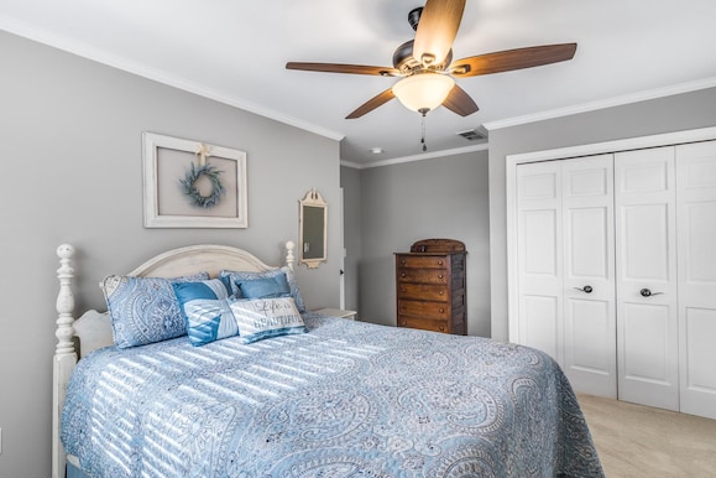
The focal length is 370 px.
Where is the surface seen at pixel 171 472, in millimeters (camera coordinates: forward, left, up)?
(1261, 635, -793)

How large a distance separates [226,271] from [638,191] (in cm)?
334

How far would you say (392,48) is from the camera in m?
2.27

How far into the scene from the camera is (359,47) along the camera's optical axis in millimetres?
2242

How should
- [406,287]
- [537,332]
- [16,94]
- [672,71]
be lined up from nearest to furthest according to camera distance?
1. [16,94]
2. [672,71]
3. [537,332]
4. [406,287]

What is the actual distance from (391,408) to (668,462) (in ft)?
7.20

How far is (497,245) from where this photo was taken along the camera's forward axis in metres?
3.80

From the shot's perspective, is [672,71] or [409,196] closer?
[672,71]

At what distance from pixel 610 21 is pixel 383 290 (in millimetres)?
4111

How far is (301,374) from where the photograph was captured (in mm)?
1611

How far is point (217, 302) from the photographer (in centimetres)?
221

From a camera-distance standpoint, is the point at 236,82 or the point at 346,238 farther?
the point at 346,238

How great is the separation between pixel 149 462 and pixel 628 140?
12.6 feet

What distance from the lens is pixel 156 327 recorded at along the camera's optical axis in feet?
6.91

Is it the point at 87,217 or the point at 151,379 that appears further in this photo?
the point at 87,217

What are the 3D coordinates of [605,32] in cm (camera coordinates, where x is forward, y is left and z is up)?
(215, -143, 119)

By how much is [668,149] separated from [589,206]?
681mm

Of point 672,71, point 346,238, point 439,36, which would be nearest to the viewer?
point 439,36

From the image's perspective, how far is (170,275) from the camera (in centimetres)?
250

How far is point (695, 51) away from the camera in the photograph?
2377 millimetres

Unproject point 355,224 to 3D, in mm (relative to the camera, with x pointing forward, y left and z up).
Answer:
(5729, 36, 217)

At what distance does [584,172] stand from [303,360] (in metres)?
2.95

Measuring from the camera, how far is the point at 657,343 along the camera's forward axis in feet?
9.84
